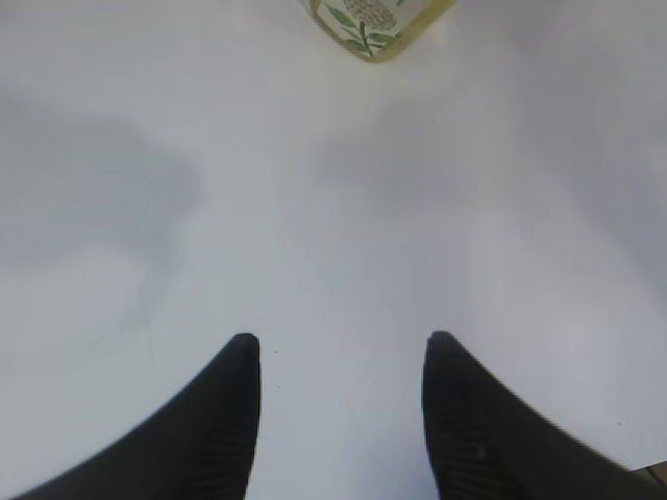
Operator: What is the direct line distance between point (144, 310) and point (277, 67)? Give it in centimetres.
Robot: 13.3 cm
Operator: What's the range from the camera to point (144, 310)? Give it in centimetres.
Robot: 24.0 cm
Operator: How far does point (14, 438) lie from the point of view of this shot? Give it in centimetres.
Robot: 22.7 cm
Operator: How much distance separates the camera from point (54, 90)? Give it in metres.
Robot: 0.228 m
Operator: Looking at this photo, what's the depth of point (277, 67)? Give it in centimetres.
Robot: 25.1 cm
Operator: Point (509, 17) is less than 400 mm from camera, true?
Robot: yep
